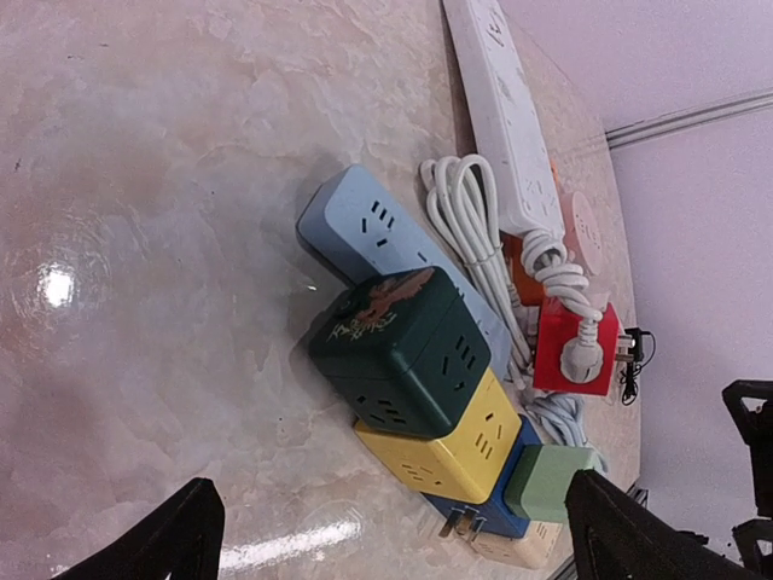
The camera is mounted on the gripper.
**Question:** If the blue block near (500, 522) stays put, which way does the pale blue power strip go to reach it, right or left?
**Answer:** Right.

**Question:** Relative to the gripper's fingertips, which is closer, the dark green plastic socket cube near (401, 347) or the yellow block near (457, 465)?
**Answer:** The dark green plastic socket cube.

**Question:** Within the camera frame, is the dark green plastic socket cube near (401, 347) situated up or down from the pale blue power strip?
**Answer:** Down.

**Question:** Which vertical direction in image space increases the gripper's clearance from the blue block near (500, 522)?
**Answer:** Up.

